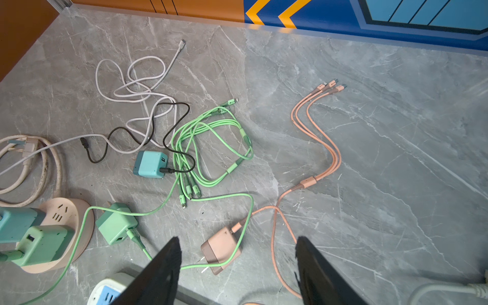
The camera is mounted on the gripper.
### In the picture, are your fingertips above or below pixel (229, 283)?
Above.

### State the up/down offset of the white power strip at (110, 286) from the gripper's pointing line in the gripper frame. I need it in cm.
17.6 centimetres down.

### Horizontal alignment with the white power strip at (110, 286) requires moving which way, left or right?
Left.

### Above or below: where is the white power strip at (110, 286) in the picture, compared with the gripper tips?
Below.

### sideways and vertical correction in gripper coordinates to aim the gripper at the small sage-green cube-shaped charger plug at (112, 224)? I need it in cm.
19.0 centimetres left / 13.0 centimetres down.

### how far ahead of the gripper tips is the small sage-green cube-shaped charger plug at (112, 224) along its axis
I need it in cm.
12.6 centimetres.

